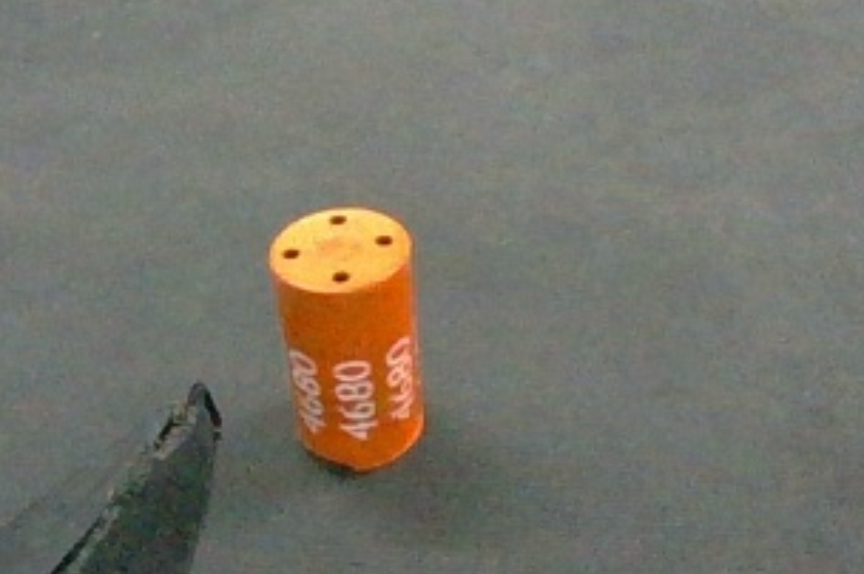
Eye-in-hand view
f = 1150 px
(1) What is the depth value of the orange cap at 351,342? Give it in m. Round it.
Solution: Close to 0.36 m.
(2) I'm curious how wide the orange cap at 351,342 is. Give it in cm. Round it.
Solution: Looks like 4 cm.
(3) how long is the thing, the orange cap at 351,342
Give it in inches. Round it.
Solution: Around 4 in long.
